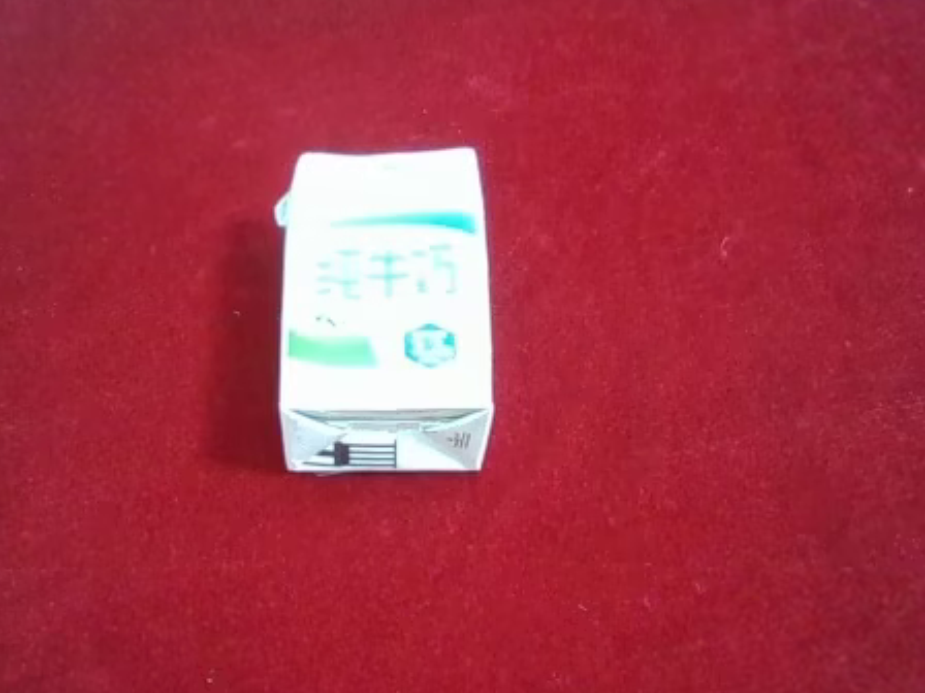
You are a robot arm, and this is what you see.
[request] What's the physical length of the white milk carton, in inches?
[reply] 4.3 in
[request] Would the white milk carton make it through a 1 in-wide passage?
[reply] no
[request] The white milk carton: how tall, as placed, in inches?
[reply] 1.7 in
